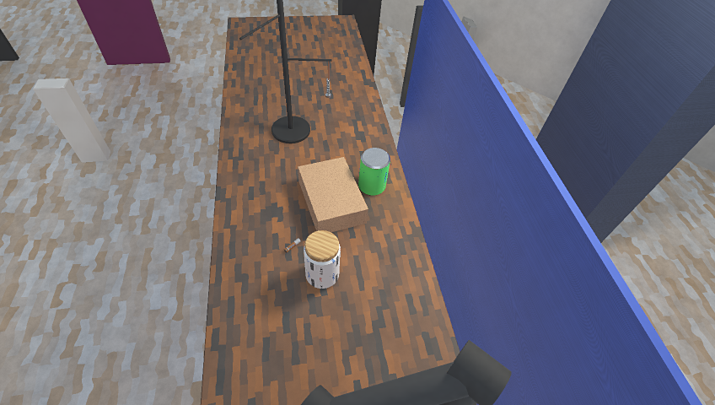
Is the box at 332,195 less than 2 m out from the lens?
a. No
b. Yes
b
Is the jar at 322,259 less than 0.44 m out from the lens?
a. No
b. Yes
a
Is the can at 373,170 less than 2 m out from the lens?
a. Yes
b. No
a
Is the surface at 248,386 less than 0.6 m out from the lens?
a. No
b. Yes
a
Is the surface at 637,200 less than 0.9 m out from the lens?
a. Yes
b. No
b
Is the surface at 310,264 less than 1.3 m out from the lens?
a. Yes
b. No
a
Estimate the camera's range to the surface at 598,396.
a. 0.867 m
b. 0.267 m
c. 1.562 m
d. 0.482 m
a
